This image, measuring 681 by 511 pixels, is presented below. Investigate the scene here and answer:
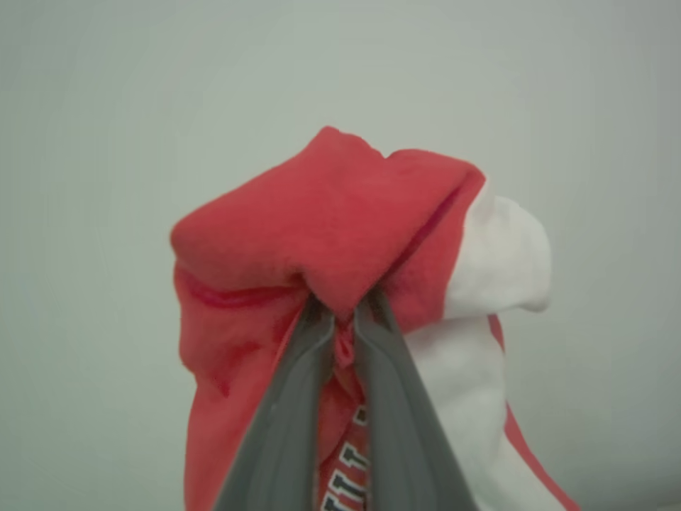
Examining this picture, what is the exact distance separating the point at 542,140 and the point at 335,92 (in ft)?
0.833

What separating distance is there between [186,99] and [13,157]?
236mm

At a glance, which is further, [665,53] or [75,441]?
[75,441]

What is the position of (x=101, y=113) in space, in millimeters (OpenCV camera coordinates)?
(-291, -173, 413)

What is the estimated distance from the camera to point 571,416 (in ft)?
1.484

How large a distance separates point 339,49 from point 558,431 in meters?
0.576

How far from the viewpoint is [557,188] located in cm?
41.8

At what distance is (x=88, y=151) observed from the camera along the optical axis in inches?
16.37

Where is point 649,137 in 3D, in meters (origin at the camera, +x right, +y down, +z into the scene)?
(0.378, -0.145, 0.410)

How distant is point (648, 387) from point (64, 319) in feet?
2.607

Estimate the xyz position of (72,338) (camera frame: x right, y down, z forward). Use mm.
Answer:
(-359, 110, 440)

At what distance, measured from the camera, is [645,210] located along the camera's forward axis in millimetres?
420

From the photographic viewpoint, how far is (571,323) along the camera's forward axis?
43.6 cm

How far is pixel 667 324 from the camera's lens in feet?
1.429

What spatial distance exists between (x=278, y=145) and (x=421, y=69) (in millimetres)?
191

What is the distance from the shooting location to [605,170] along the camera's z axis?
0.415 m

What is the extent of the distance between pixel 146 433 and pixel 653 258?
0.715 m

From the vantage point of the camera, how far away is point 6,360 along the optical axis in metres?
0.443

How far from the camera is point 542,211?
42.1cm
